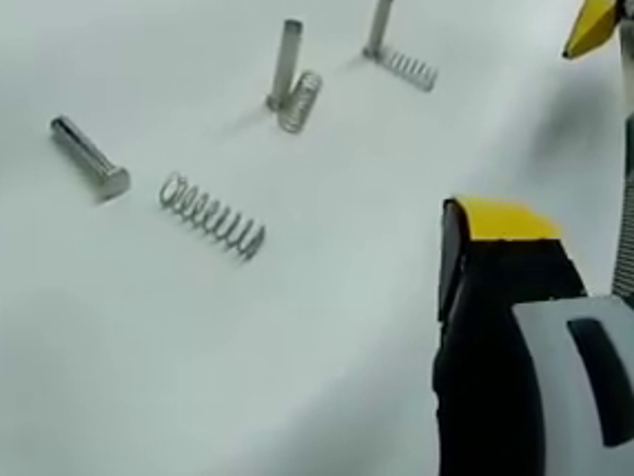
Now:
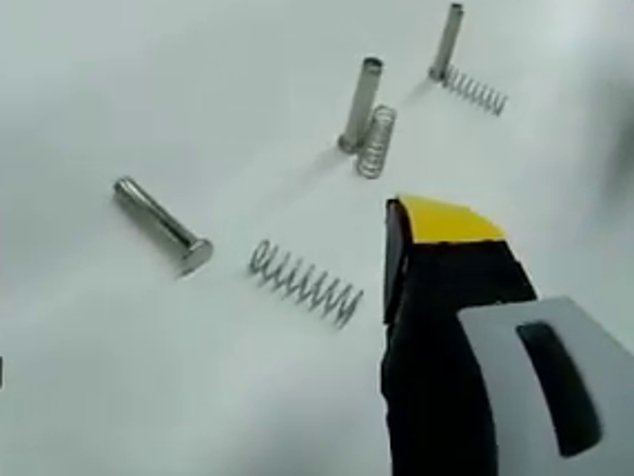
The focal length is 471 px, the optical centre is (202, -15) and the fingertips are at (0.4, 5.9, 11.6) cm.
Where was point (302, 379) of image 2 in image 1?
[202, 301]
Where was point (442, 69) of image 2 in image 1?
[375, 48]
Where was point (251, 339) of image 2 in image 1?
[160, 262]
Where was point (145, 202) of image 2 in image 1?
[76, 137]
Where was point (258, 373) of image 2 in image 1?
[161, 290]
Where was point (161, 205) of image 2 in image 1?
[90, 140]
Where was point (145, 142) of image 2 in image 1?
[84, 93]
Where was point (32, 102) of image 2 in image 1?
out of view
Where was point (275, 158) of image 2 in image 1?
[202, 111]
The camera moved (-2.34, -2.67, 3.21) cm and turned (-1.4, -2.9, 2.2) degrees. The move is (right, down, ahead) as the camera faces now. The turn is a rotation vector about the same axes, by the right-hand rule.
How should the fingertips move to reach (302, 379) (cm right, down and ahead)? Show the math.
Match in image 1: (202, 301)
Lens distortion: too large to triangulate
Estimated depth ≈ 12.7 cm
Right of the camera ≈ 3.7 cm
Down from the camera ≈ 14.8 cm
From the fingertips = (right, down, depth) − fingertips = (3.7, 14.8, 12.7) − (0.4, 5.9, 11.6) = (3.3, 8.9, 1.1) cm
Between the fingers? no
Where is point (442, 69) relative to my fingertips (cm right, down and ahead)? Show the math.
Match in image 1: (375, 48)
Lens distortion: too large to triangulate
Estimated depth ≈ 31.2 cm
Right of the camera ≈ 17.7 cm
Down from the camera ≈ 6.2 cm
From the fingertips = (right, down, depth) − fingertips = (17.7, 6.2, 31.2) − (0.4, 5.9, 11.6) = (17.3, 0.3, 19.6) cm
Between the fingers? no
